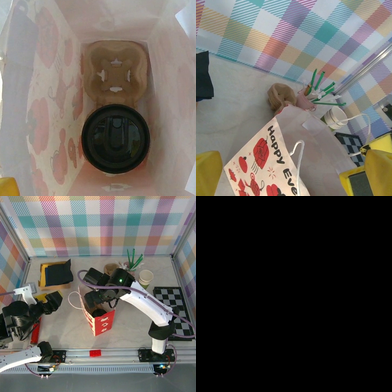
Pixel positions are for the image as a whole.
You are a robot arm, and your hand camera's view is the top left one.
- Tell me the sideways distance I'd have to cover to line up with the coffee @ (116, 138).
- 0.2 inches to the left
- Tell me the sideways distance I'd have to cover to line up with the paper bag @ (193, 86).
[1] 2.4 inches to the left
[2] 2.4 inches to the right
- [2]
- Tell me the sideways distance I'd have to cover to line up with the cardboard carrier @ (114, 75).
- 0.4 inches to the left
- Identify whether the end effector should move up or down in the wrist image to point at the paper bag @ (193, 86).
[1] down
[2] up
- [2]
